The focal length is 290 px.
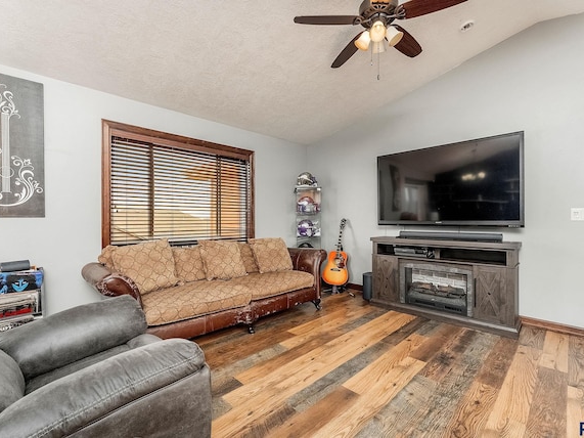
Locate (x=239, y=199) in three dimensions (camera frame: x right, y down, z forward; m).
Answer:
(-0.72, -0.28, 4.02)

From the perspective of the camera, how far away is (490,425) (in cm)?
152

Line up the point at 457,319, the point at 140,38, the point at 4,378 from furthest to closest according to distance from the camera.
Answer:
the point at 457,319 > the point at 140,38 > the point at 4,378

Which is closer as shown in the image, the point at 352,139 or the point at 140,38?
the point at 140,38

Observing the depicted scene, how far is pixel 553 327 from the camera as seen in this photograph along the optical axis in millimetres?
2748

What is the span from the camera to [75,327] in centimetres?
140

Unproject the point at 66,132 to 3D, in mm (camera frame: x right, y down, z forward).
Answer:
(-2035, -785, 2644)

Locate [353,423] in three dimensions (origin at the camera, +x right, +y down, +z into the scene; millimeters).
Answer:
(336, 1110, 1557)

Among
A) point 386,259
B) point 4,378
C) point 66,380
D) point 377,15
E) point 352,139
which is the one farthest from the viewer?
point 352,139

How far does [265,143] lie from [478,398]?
3692 millimetres

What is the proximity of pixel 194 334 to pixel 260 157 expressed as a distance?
2591mm

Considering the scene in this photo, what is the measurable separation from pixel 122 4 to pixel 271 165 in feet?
8.50

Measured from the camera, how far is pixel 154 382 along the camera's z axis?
35.9 inches

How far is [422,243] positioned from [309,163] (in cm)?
241

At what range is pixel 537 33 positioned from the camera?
9.52 feet

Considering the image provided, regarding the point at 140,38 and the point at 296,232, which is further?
the point at 296,232

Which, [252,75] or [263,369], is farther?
[252,75]

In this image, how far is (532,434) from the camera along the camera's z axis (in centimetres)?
146

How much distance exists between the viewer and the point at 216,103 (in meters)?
3.28

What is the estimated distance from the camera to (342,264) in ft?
13.3

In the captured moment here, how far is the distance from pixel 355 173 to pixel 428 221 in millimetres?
1340

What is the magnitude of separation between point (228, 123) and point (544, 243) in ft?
12.4

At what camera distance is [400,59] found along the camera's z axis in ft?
10.1
